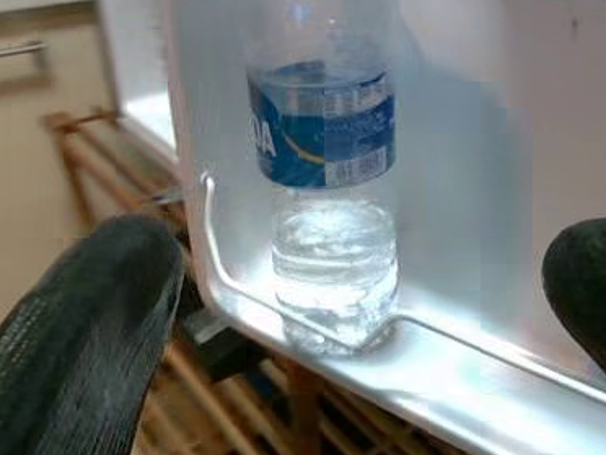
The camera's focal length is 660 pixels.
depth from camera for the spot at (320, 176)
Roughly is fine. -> About 27 centimetres
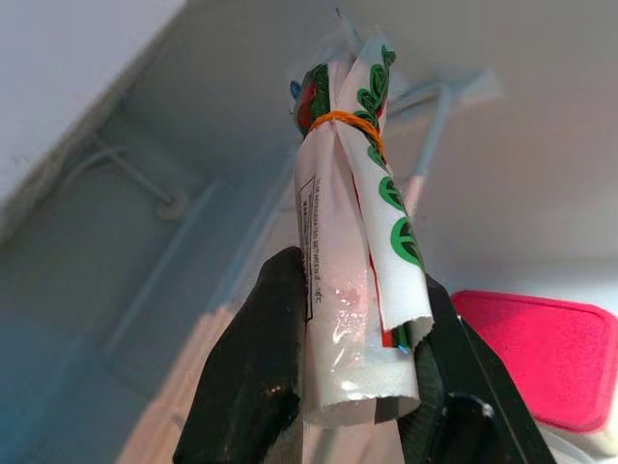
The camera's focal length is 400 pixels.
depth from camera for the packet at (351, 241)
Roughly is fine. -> About 7 centimetres
